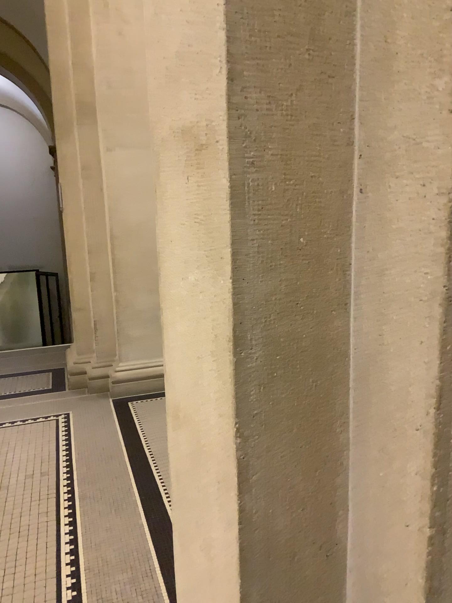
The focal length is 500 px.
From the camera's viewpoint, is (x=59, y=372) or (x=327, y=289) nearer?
(x=327, y=289)

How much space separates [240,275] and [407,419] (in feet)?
0.92

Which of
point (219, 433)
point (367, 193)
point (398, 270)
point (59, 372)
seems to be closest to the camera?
point (398, 270)

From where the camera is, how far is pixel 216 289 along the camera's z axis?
0.72 meters

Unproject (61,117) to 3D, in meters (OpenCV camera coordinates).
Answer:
(-1.34, -1.45, 4.11)

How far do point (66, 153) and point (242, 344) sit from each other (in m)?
3.90

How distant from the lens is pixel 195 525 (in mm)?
1004

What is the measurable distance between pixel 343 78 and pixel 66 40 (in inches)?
156

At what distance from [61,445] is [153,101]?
2938mm

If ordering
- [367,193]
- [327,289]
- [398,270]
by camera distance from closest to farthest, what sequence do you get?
1. [398,270]
2. [367,193]
3. [327,289]

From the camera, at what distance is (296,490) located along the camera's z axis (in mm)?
758

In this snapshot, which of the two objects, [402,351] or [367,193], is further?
[367,193]

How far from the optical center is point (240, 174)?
65 cm

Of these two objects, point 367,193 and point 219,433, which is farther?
point 219,433

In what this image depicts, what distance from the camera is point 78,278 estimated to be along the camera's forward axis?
4.35 metres

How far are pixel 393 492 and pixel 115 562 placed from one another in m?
1.97

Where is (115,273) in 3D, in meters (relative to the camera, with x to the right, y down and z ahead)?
(-0.93, -0.18, 4.24)

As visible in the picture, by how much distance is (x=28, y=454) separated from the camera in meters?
3.28

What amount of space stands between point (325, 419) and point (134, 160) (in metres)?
3.67

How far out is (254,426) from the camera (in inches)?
28.3

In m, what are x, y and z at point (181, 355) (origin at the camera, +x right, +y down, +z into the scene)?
(-0.09, 0.12, 1.01)

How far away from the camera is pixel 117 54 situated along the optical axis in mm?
3906

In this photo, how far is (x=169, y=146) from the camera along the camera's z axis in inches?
37.0
